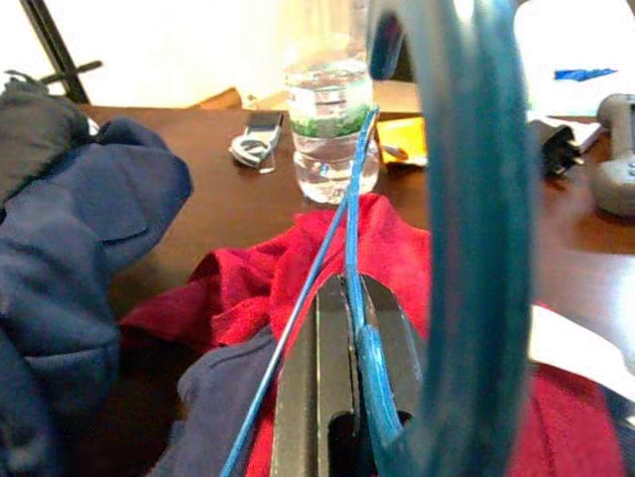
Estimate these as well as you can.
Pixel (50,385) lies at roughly 16.7cm from the camera.
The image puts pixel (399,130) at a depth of 48.5cm.
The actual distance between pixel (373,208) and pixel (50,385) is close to 16.4cm.
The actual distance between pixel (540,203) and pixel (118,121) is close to 33.7cm.
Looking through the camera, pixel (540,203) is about 35.1cm away.
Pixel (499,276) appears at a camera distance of 4.4cm.
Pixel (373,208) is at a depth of 20.9cm.
